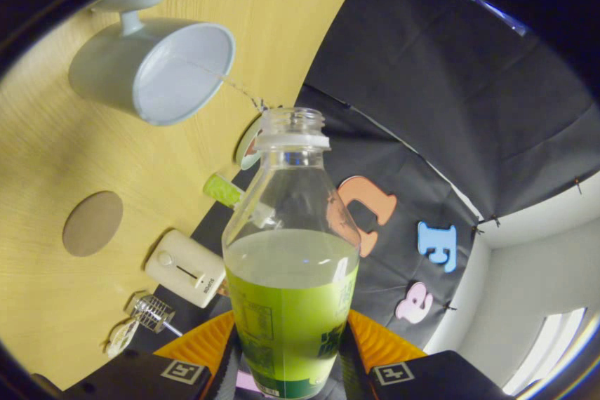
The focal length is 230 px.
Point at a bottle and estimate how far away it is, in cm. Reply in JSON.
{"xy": [292, 254], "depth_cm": 7.9}
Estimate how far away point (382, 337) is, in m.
0.09
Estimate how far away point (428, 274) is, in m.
1.01
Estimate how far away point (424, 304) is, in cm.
99.7
